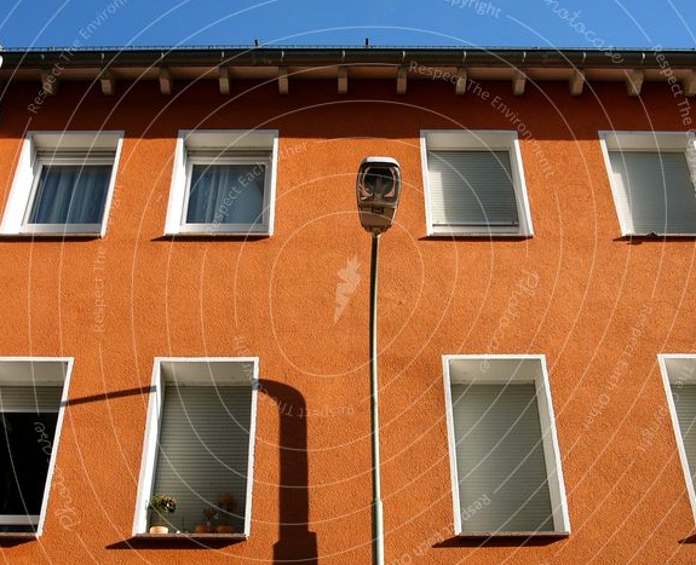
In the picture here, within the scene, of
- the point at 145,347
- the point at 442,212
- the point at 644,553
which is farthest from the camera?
the point at 442,212

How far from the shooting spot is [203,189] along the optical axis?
1208cm

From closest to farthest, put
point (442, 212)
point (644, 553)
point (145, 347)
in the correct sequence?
1. point (644, 553)
2. point (145, 347)
3. point (442, 212)

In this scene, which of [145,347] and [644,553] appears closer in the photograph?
[644,553]

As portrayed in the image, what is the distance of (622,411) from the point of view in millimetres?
9334

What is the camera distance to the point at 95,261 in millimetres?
10712

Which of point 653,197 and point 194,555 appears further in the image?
point 653,197

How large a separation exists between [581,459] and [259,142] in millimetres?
6295

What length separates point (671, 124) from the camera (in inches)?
487

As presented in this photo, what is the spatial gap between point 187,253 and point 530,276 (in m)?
4.26

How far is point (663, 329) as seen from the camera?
10.0 m

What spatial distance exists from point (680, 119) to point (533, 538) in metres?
6.90

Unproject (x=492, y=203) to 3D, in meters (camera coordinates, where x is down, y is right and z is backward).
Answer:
(-1.07, 1.96, -11.82)

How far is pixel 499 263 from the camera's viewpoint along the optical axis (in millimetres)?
10714

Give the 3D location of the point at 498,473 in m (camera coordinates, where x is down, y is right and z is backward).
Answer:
(2.08, 1.64, -9.33)

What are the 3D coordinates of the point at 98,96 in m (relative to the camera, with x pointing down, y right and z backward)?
(-2.71, -3.63, -12.69)

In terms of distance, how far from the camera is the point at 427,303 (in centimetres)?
1029

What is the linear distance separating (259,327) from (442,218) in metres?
3.11

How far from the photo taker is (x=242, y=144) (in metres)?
12.4

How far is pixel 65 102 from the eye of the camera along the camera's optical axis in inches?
497

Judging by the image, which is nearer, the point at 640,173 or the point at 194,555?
the point at 194,555

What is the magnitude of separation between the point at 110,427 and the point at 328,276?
313 centimetres

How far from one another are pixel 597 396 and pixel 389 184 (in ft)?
11.0
